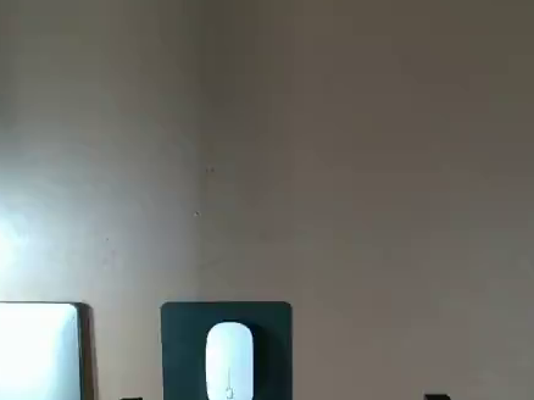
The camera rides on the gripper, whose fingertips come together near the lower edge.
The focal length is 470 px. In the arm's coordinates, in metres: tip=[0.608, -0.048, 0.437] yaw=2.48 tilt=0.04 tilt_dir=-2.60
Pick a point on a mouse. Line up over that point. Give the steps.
Mouse: at (229, 364)
Where the gripper would land: (304, 249)
Error right in the image ≈ -0.090 m
Error up in the image ≈ -0.135 m
Image right, in the arm's axes = (cos(yaw), sin(yaw)) = (cos(2.48), sin(2.48)) = (-0.789, 0.614)
Image up, in the arm's axes = (-sin(yaw), cos(yaw)) = (-0.614, -0.789)
Move = error right × image right + error up × image up = -0.090 × (-0.789, 0.614) + (-0.135) × (-0.614, -0.789) = (0.154, 0.051) m
Goal = tip + move = (0.608, -0.048) + (0.154, 0.051) = (0.762, 0.003) m
Length of the move = √(0.154² + 0.051²) = 0.162 m
Lined up to begin with (within 0.02 m)? 0.162 ≥ 0.02, so no
